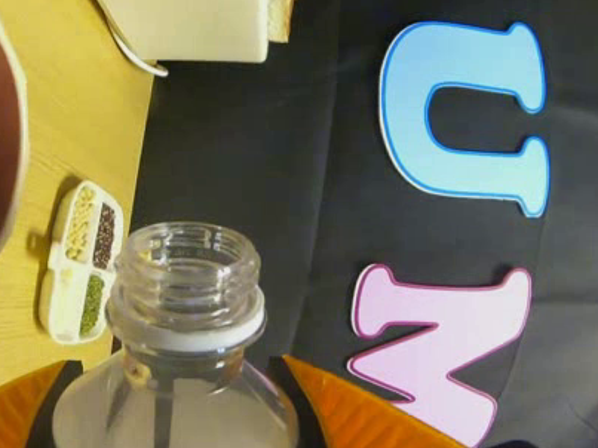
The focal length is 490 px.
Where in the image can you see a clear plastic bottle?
[175,410]

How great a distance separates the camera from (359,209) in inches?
25.76

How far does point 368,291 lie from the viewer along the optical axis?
0.653 metres

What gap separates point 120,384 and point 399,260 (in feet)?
1.937

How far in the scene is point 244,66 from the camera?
2.122ft

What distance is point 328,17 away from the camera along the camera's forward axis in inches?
26.26

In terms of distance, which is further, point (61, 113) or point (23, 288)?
point (61, 113)

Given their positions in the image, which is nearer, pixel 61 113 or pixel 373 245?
pixel 61 113

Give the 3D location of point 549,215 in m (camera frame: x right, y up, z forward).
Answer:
(0.396, 0.000, 0.691)

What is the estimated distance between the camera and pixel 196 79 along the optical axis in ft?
2.096

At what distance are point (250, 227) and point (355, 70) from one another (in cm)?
29.5

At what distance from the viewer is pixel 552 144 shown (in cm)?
69.5

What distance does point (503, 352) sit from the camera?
68.1 cm

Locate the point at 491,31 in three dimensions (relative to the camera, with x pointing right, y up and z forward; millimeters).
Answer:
(333, 335, 693)

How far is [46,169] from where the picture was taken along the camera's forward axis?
339 millimetres

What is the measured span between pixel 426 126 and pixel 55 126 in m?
0.503

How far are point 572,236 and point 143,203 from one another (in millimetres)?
659

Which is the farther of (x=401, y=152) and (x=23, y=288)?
(x=401, y=152)
